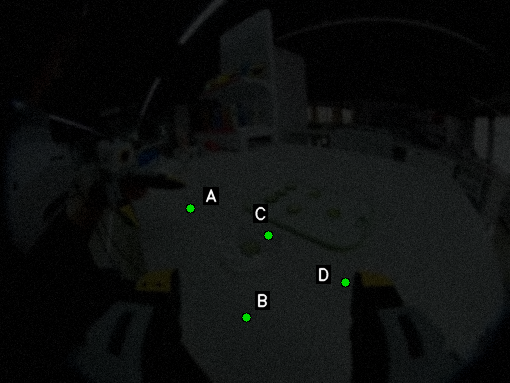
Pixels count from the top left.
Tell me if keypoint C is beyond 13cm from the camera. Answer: Yep
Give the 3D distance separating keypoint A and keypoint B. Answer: 34.0cm
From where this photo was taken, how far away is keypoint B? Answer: 16.1cm
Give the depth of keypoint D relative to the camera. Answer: 19.4cm
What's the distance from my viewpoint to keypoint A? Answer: 42.8cm
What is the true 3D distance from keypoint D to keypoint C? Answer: 16.6cm
